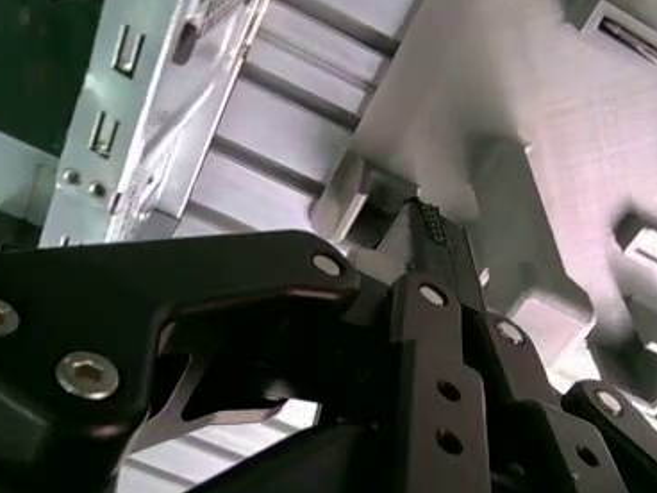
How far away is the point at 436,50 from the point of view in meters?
0.32

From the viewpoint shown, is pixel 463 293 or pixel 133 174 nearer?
pixel 463 293

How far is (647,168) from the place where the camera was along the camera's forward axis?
332mm

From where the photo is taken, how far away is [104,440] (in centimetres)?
7.3

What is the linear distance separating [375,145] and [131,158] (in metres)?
0.18

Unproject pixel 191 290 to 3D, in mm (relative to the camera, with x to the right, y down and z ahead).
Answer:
(-18, 6, 98)

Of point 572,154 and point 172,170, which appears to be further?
point 172,170

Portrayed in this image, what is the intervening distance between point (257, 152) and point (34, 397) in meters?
0.29

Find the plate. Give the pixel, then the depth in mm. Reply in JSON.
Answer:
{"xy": [607, 136], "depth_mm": 327}

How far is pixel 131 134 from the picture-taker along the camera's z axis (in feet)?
0.57

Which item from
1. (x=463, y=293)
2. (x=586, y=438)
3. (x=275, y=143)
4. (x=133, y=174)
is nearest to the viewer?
(x=586, y=438)

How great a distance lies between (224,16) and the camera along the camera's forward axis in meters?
0.22

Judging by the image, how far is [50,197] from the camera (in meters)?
0.20

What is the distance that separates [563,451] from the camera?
0.09m

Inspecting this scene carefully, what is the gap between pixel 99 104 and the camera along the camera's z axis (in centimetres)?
17.2

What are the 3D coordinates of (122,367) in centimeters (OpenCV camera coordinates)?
(-2.3, 1.4, 8.0)
